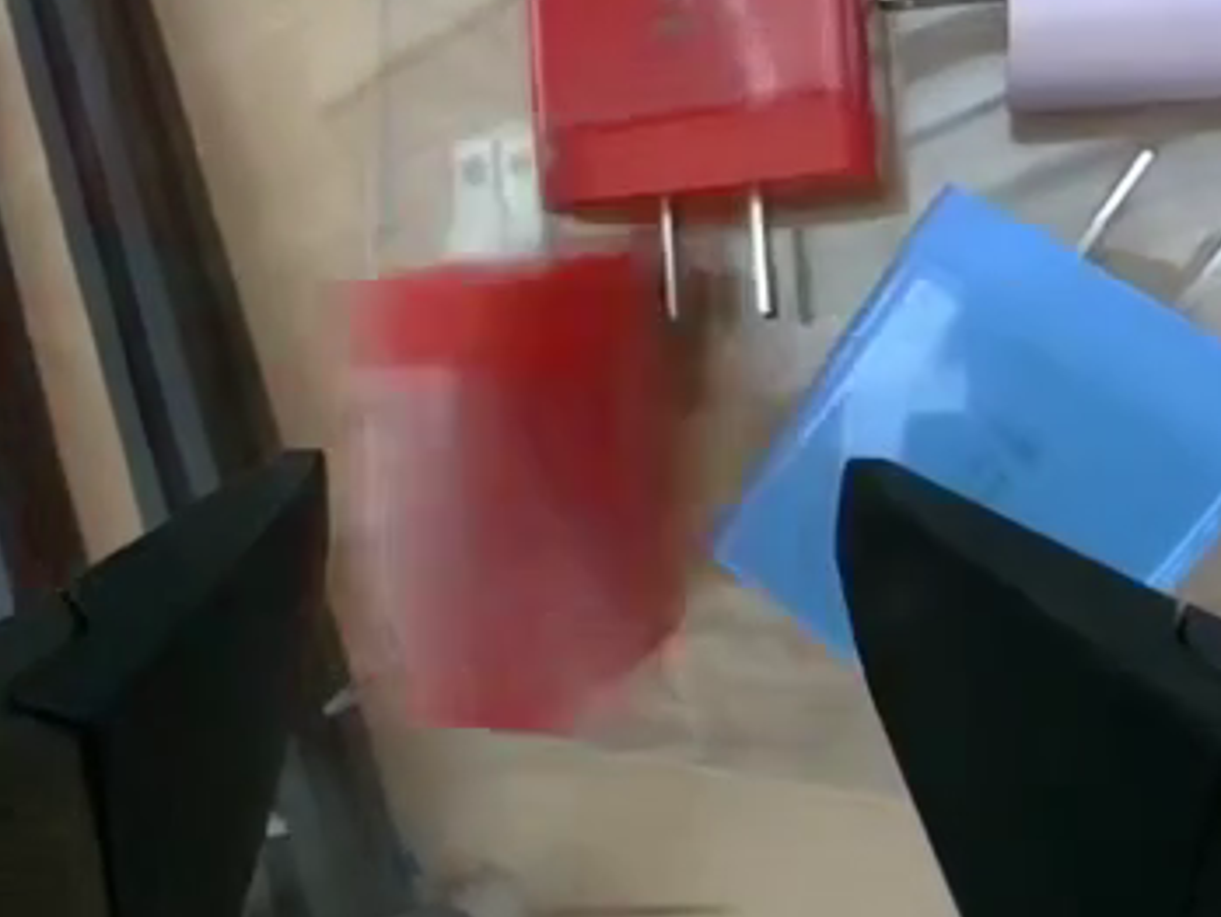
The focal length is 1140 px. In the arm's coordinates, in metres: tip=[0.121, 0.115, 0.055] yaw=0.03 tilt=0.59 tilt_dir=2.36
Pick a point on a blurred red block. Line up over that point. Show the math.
Blurred red block: at (516, 488)
Going straight down, the gripper lands at: (734, 459)
Gap right in the picture ≈ -0.021 m
Gap up in the picture ≈ -0.002 m
Picture right, in the arm's axes = (cos(yaw), sin(yaw)) = (cos(0.03), sin(0.03)) = (1.000, 0.030)
Picture up, in the arm's axes = (-sin(yaw), cos(yaw)) = (-0.030, 1.000)
Move = gap right × picture right + gap up × picture up = -0.021 × (1.000, 0.030) + (-0.002) × (-0.030, 1.000) = (-0.021, -0.003) m
New position = tip + move = (0.121, 0.115) + (-0.021, -0.003) = (0.100, 0.112) m
Distance to move = √((-0.021)² + (-0.003)²) = 0.021 m
Lined up to begin with (within 0.02 m)? 0.021 ≥ 0.02, so no
